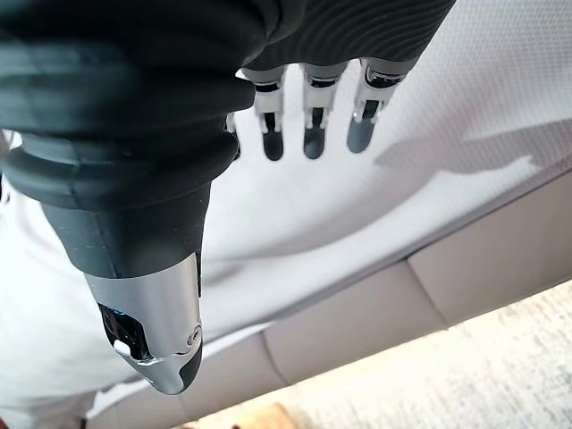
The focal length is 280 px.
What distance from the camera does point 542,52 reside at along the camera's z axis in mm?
153

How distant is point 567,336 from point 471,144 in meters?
0.363

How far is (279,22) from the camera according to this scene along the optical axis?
6.3cm

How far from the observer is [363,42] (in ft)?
0.302

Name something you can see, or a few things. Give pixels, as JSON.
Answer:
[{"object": "sheet", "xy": [430, 134]}]

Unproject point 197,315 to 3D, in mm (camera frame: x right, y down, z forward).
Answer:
(-20, 23, 74)

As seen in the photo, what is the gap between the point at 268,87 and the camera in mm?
124

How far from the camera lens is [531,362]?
382mm

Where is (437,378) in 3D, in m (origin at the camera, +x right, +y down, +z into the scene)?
(0.257, 0.237, 0.444)

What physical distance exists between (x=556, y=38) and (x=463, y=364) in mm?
437

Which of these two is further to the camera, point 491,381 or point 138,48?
point 491,381

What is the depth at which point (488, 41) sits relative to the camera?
150mm

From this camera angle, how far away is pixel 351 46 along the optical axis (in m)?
0.093

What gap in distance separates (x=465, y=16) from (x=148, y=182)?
0.188 m

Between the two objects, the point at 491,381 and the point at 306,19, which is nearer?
the point at 306,19

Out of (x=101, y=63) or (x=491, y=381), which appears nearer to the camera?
(x=101, y=63)

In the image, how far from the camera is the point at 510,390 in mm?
391
